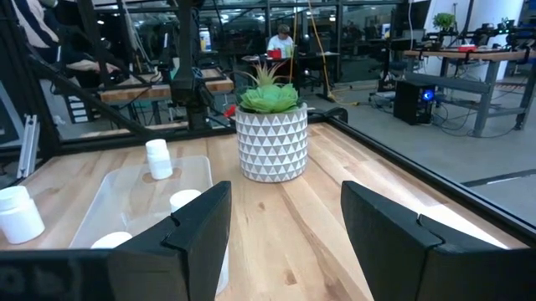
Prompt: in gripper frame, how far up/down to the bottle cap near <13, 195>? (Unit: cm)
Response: The gripper should go 12.6 cm down.

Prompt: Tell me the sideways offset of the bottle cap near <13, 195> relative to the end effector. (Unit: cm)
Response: About 34.5 cm left.

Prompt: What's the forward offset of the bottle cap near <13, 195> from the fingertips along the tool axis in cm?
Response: 21.6 cm or so.

